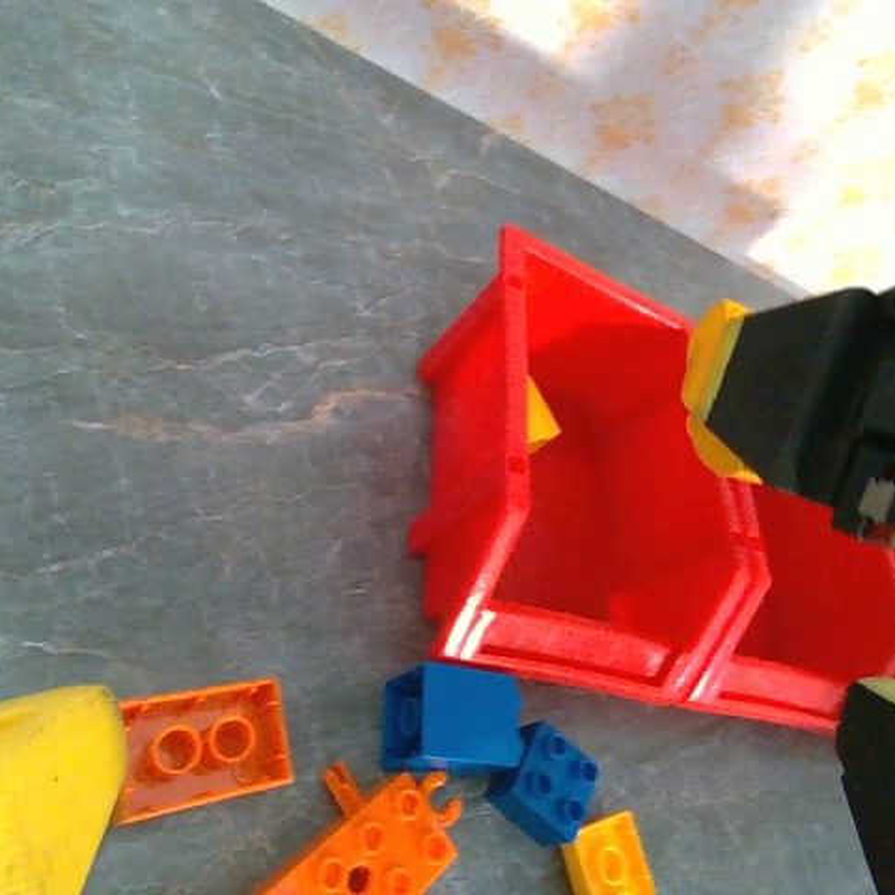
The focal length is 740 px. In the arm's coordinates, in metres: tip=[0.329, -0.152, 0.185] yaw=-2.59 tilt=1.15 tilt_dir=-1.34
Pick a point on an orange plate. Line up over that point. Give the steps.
Orange plate: at (211, 744)
Spot straight below the gripper: (148, 847)
Gap right in the image ≈ 0.007 m
Gap up in the image ≈ 0.025 m
Image right, in the arm's axes = (cos(yaw), sin(yaw)) = (cos(-2.59), sin(-2.59)) = (-0.852, -0.524)
Image up, in the arm's axes = (-sin(yaw), cos(yaw)) = (0.524, -0.852)
Move = gap right * image right + gap up * image up = 0.007 * (-0.852, -0.524) + 0.025 * (0.524, -0.852) = (0.007, -0.025) m
Goal = tip + move = (0.329, -0.152) + (0.007, -0.025) = (0.336, -0.177) m
Distance to move = sqrt(0.007^2 + (-0.025)^2) = 0.026 m
Lined up to begin with (within 0.02 m)? 0.026 >= 0.02, so no
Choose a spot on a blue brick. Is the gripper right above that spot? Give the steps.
Blue brick: at (543, 797)
Spot straight below the gripper: (148, 847)
Gap right in the image ≈ 0.127 m
Gap up in the image ≈ 0.022 m
Image right, in the arm's axes = (cos(yaw), sin(yaw)) = (cos(-2.59), sin(-2.59)) = (-0.852, -0.524)
Image up, in the arm's axes = (-sin(yaw), cos(yaw)) = (0.524, -0.852)
Move = gap right * image right + gap up * image up = 0.127 * (-0.852, -0.524) + 0.022 * (0.524, -0.852) = (-0.097, -0.085) m
Goal = tip + move = (0.329, -0.152) + (-0.097, -0.085) = (0.232, -0.237) m
Distance to move = sqrt((-0.097)^2 + (-0.085)^2) = 0.129 m
Lined up (within 0.02 m)? 0.129 >= 0.02, so no
